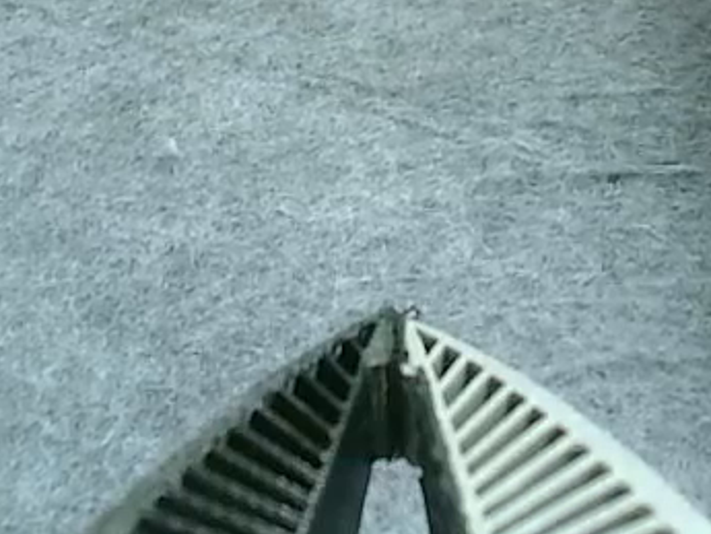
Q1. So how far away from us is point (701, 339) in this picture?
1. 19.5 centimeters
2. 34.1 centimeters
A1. 1.

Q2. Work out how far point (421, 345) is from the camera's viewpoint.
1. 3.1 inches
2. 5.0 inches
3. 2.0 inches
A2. 2.

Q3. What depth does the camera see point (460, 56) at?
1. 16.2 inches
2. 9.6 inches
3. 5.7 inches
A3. 2.

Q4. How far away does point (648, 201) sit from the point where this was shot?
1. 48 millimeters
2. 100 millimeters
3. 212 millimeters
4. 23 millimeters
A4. 3.

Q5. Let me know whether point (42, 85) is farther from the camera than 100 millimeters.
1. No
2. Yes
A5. 2.

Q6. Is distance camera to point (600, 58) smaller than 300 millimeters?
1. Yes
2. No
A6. 1.

